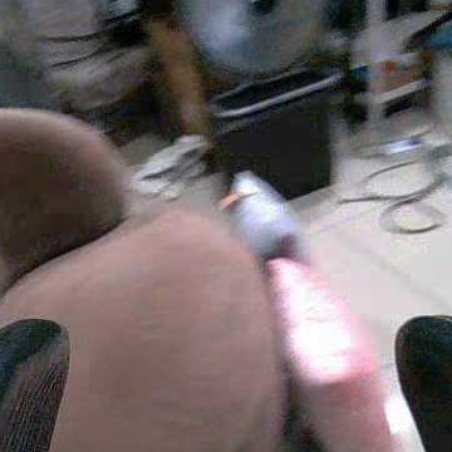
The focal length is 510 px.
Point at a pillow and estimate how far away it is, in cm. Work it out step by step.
Location: (330, 357)
Edges: (294, 386), (377, 364)
Span in the image = sqrt((377 - 294)^2 + (386 - 364)^2) = 86 px
True span ≈ 12.4 cm
Depth = focal length * true span / span in the image = 510 * 12.4 / 86 = 73.5 cm
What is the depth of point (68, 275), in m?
0.98
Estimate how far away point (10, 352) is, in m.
0.08
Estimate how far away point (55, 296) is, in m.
0.93
